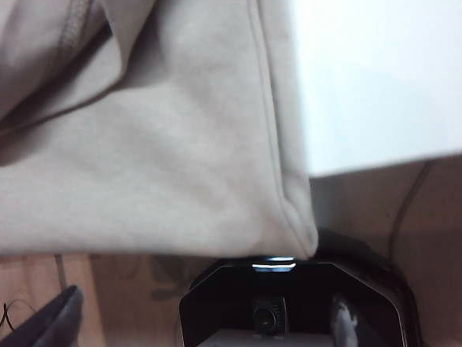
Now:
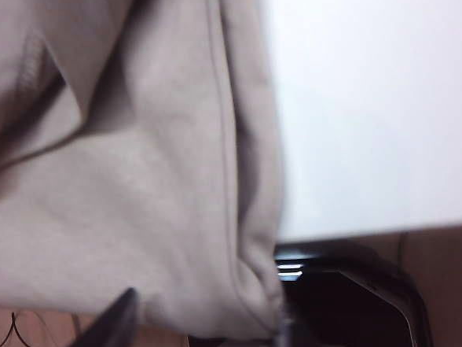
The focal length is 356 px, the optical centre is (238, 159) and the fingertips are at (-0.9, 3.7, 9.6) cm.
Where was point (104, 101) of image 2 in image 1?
[138, 58]
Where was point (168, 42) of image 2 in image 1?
[208, 1]
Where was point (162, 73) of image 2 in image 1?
[202, 29]
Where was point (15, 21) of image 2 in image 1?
out of view
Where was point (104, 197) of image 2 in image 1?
[135, 145]
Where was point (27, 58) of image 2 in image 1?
[71, 18]
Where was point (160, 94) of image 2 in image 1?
[201, 48]
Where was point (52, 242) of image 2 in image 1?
[82, 190]
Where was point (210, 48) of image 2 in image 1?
[248, 6]
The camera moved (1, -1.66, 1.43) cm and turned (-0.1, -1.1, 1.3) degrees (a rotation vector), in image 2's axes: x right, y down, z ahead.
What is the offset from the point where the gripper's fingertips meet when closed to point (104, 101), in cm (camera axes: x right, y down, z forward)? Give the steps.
In image 1: (138, 58)
Lens distortion: small
Without the rotation = (138, 58) rotated by (0.1, 1.1, -1.3) degrees = (143, 60)
Shift in y = 60 − 101 = -41 px
Pixels from centre = 60 − 159 = -99 px
Depth = (focal length × move down − pixels from centre × move ahead) / shift = (356 × (-1.66) − (-99) × 1.43) / (-41) = (-590.96 − (-141.57)) / (-41) = -449.39 / (-41) = 11.0 cm
Right of the camera = (x − centre x) × depth / focal length = (104 − 238) × 11.0 / 356 = -4.1 cm
Down from the camera = (y − centre y) × depth / focal length = (101 − 159) × 11.0 / 356 = -1.8 cm
Offset = (right, down, depth) − fingertips = (-4.1, -1.8, 11.0) − (-0.9, 3.7, 9.6) = (-3.2, -5.5, 1.4) cm
Would the fingertips close on that exact spot? no
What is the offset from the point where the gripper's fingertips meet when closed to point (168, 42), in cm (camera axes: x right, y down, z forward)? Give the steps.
In image 1: (208, 1)
Lens distortion: small
Without the rotation = (208, 1) rotated by (0.1, 1.1, -1.3) degrees = (211, 1)
Shift in x = 211 − 168 = 43 px
Pixels from centre = 211 − 238 = -27 px
Depth = (focal length × move right − pixels from centre × move ahead) / shift = (356 × 1 − (-27) × 1.43) / 43 = (356 − (-38.61)) / 43 = 394.61 / 43 = 9.2 cm
Right of the camera = (x − centre x) × depth / focal length = (168 − 238) × 9.2 / 356 = -1.8 cm
Down from the camera = (y − centre y) × depth / focal length = (42 − 159) × 9.2 / 356 = -3.0 cm
Offset = (right, down, depth) − fingertips = (-1.8, -3.0, 9.2) − (-0.9, 3.7, 9.6) = (-0.9, -6.7, -0.4) cm
Would the fingertips close on that exact spot? no
